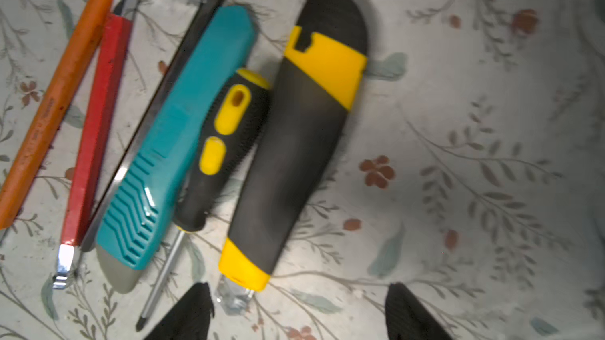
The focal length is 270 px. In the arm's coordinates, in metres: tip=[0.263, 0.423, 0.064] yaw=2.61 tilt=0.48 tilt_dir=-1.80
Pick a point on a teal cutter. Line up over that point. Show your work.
Teal cutter: pixel (135, 222)
Spot straight below the gripper: (311, 243)
Error right in the image ≈ -0.094 m
Error up in the image ≈ 0.011 m
Image right, in the arm's axes = (cos(yaw), sin(yaw)) = (cos(2.61), sin(2.61)) = (-0.862, 0.507)
Image up, in the arm's axes = (-sin(yaw), cos(yaw)) = (-0.507, -0.862)
Move = error right · image right + error up · image up = -0.094 · (-0.862, 0.507) + 0.011 · (-0.507, -0.862) = (0.075, -0.057) m
New position = tip + move = (0.263, 0.423) + (0.075, -0.057) = (0.338, 0.366) m
Distance to move = √(0.075² + (-0.057)²) = 0.094 m
Lined up before the move (within 0.02 m)? 0.094 ≥ 0.02, so no
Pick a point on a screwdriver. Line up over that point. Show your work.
Screwdriver: pixel (234, 120)
Spot straight below the gripper: (311, 243)
Error right in the image ≈ -0.033 m
Error up in the image ≈ 0.060 m
Image right, in the arm's axes = (cos(yaw), sin(yaw)) = (cos(2.61), sin(2.61)) = (-0.862, 0.507)
Image up, in the arm's axes = (-sin(yaw), cos(yaw)) = (-0.507, -0.862)
Move = error right · image right + error up · image up = -0.033 · (-0.862, 0.507) + 0.060 · (-0.507, -0.862) = (-0.002, -0.068) m
New position = tip + move = (0.263, 0.423) + (-0.002, -0.068) = (0.261, 0.355) m
Distance to move = √((-0.002)² + (-0.068)²) = 0.068 m
Lined up before the move (within 0.02 m)? 0.068 ≥ 0.02, so no
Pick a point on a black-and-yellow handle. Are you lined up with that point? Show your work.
Black-and-yellow handle: pixel (325, 55)
Spot straight below the gripper: (311, 243)
Error right in the image ≈ 0.008 m
Error up in the image ≈ 0.088 m
Image right, in the arm's axes = (cos(yaw), sin(yaw)) = (cos(2.61), sin(2.61)) = (-0.862, 0.507)
Image up, in the arm's axes = (-sin(yaw), cos(yaw)) = (-0.507, -0.862)
Move = error right · image right + error up · image up = 0.008 · (-0.862, 0.507) + 0.088 · (-0.507, -0.862) = (-0.052, -0.072) m
New position = tip + move = (0.263, 0.423) + (-0.052, -0.072) = (0.211, 0.351) m
Distance to move = √((-0.052)² + (-0.072)²) = 0.089 m
Lined up (within 0.02 m)? 0.089 ≥ 0.02, so no
